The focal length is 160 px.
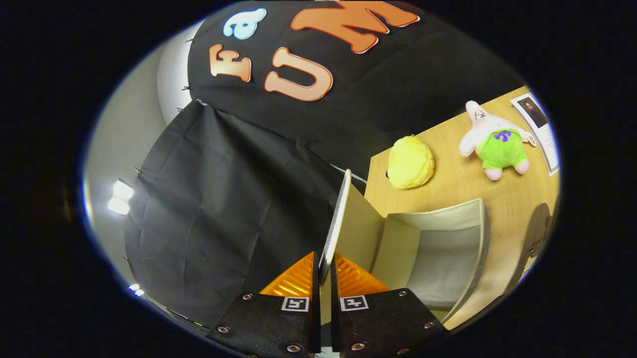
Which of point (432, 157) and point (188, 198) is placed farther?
point (188, 198)

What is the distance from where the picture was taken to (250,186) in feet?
2.949

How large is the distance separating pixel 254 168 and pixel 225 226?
440mm

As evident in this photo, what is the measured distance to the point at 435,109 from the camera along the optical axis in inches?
17.83

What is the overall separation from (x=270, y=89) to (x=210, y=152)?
2.044 ft

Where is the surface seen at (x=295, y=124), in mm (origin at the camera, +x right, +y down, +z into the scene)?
(-162, -408, 878)

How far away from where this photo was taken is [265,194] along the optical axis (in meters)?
0.910

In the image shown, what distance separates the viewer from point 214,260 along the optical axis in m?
0.700

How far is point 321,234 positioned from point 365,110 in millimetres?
817

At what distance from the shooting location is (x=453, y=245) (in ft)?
0.809

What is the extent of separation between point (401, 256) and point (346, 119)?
2.276ft

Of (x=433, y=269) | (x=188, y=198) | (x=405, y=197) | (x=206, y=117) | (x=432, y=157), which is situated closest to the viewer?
(x=433, y=269)

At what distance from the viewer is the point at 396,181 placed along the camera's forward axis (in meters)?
0.449

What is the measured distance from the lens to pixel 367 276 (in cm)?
9.4

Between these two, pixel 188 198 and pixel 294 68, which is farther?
pixel 188 198

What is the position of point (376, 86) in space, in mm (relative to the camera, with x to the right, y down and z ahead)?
(200, -429, 481)

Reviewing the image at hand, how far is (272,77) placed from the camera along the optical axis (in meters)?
0.574

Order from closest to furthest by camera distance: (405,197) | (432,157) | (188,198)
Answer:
(432,157)
(405,197)
(188,198)

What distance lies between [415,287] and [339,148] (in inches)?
34.59

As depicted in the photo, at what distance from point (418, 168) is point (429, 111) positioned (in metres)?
0.343

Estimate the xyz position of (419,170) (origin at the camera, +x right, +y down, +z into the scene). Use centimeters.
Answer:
(25.6, -4.7, 37.9)

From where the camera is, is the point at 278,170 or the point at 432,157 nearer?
the point at 432,157

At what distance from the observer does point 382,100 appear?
539mm
